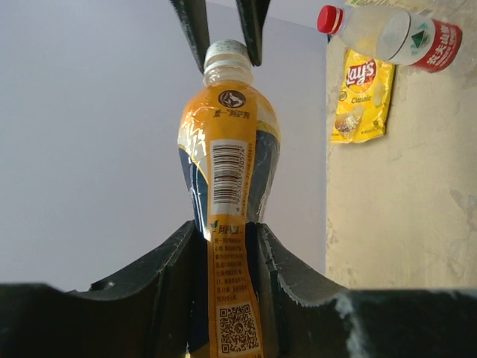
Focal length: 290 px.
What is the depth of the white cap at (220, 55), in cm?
17.7
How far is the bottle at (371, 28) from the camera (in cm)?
39.2
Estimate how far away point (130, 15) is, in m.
0.713
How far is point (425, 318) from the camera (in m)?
0.031
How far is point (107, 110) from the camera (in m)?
0.663
